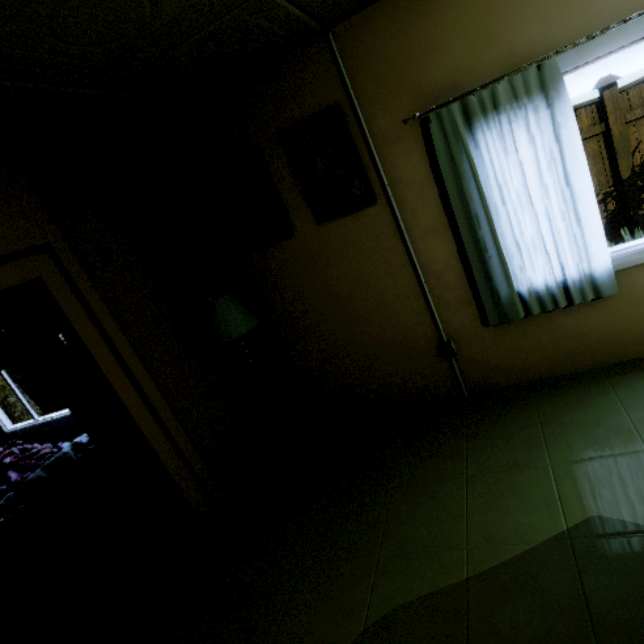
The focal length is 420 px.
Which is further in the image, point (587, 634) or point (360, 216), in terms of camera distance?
point (360, 216)

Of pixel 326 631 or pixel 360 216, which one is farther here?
pixel 360 216

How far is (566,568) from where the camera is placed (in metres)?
1.85

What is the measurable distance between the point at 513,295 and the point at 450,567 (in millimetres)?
1749

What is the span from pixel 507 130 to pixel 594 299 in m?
1.31

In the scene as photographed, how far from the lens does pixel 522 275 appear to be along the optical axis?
2768 millimetres

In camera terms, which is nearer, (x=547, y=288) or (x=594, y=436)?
(x=594, y=436)

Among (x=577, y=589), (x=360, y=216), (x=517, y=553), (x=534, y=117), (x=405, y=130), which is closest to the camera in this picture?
(x=577, y=589)

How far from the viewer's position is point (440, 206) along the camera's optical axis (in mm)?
2810

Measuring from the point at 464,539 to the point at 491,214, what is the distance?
1.98 m

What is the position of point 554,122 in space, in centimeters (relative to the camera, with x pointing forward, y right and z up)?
(234, 140, 120)

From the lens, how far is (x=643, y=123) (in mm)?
5878

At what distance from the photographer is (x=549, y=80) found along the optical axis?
2.27 m

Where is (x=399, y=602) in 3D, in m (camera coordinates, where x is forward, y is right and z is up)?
(2.09, 0.39, -1.37)

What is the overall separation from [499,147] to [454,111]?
1.17 ft

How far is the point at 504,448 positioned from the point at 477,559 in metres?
0.79

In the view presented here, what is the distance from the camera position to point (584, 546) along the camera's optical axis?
189 cm

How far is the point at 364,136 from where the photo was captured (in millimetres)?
2780

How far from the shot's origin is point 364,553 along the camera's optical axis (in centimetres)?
245

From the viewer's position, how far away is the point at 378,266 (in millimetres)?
3136

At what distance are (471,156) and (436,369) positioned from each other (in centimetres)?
165

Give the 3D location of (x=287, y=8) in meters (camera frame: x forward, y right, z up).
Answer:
(2.07, -0.17, 1.59)

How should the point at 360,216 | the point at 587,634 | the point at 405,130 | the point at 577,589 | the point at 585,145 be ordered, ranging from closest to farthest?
1. the point at 587,634
2. the point at 577,589
3. the point at 405,130
4. the point at 360,216
5. the point at 585,145
